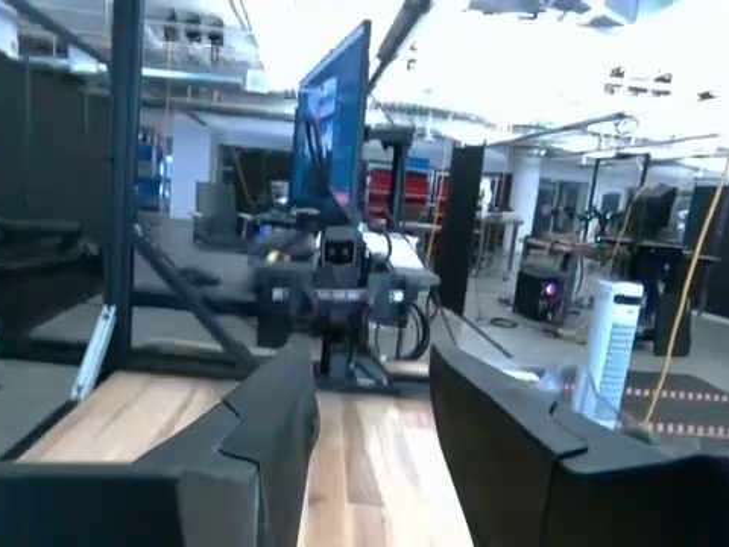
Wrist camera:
<question>hey which is further back, pixel [679, 429] or pixel [517, 173]</question>
<answer>Pixel [517, 173].</answer>
<question>hey which is further back, pixel [372, 465] or pixel [239, 60]</question>
<answer>Pixel [239, 60].</answer>
<question>hey which is further back, pixel [125, 55] or pixel [673, 34]</question>
<answer>Pixel [673, 34].</answer>
<question>What's the z-distance of pixel [508, 277] from the camera?</question>
<answer>17.2 ft.</answer>
